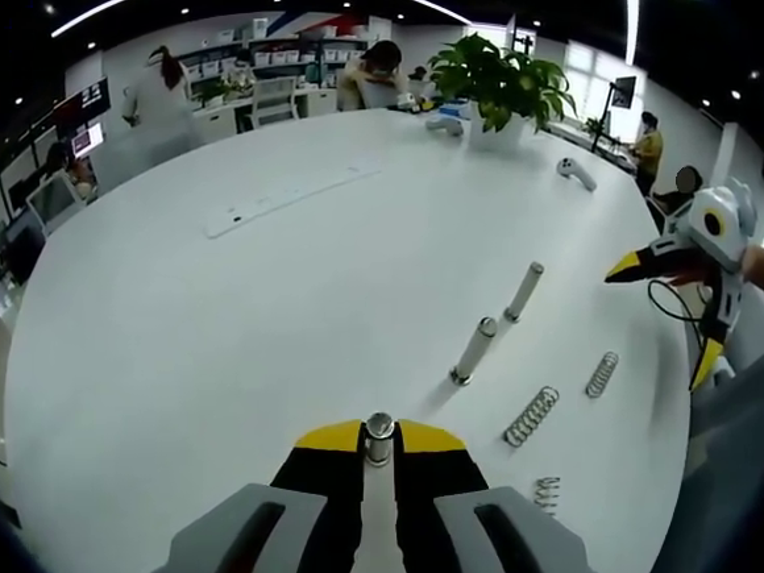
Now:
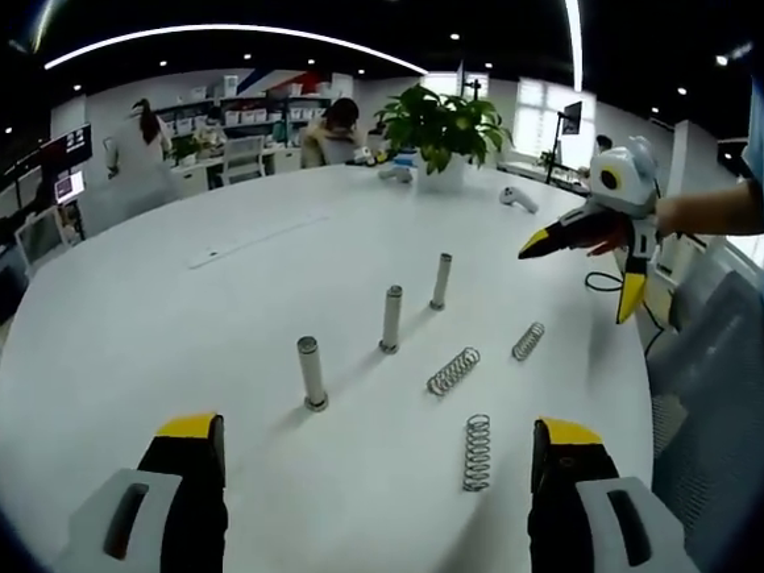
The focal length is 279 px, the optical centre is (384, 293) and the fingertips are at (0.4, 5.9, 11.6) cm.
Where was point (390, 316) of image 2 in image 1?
[474, 351]
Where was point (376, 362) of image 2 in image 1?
[446, 397]
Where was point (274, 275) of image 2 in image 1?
[312, 253]
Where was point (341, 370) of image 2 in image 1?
[407, 407]
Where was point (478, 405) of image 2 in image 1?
[551, 459]
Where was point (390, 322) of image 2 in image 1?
[473, 355]
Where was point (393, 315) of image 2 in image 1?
[478, 350]
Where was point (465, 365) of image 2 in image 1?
[544, 411]
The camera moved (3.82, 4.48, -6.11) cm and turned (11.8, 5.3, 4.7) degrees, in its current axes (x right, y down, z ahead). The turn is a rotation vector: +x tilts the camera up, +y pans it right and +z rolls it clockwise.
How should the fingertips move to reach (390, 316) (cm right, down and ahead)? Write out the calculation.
Match in image 1: (474, 351)
Lens distortion: small
With the camera's turn undone = (474, 351) rotated by (-11.8, -5.3, -4.7) degrees = (458, 405)
Disparity in y = 405 − 316 = 89 px
Pixels from centre = 405 − 293 = 112 px
Depth = (focal length × move down − pixels from centre × move ahead) / disparity = (279 × 4.48 − 112 × (-6.11)) / 89 = (1249.92 − (-684.32)) / 89 = 1934.24 / 89 = 21.7 cm
Right of the camera = (x − centre x) × depth / focal length = (390 − 384) × 21.7 / 279 = 0.5 cm
Down from the camera = (y − centre y) × depth / focal length = (316 − 293) × 21.7 / 279 = 1.8 cm
From the fingertips = (right, down, depth) − fingertips = (0.5, 1.8, 21.7) − (0.4, 5.9, 11.6) = (0.1, -4.1, 10.1) cm
Would the fingertips close on that exact spot? no
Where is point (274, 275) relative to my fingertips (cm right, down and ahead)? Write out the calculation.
Match in image 1: (312, 253)
Lens distortion: small
With the camera's turn undone = (312, 253) rotated by (-11.8, -5.3, -4.7) degrees = (283, 318)
Disparity in y = 318 − 275 = 43 px
Pixels from centre = 318 − 293 = 25 px
Depth = (focal length × move down − pixels from centre × move ahead) / disparity = (279 × 4.48 − 25 × (-6.11)) / 43 = (1249.92 − (-152.75)) / 43 = 1402.67 / 43 = 32.6 cm
Right of the camera ≈ -13.6 cm
Down from the camera ≈ -2.2 cm
From the fingertips = (right, down, depth) − fingertips = (-13.6, -2.2, 32.6) − (0.4, 5.9, 11.6) = (-14.0, -8.1, 21.0) cm
Would the fingertips close on that exact spot? no
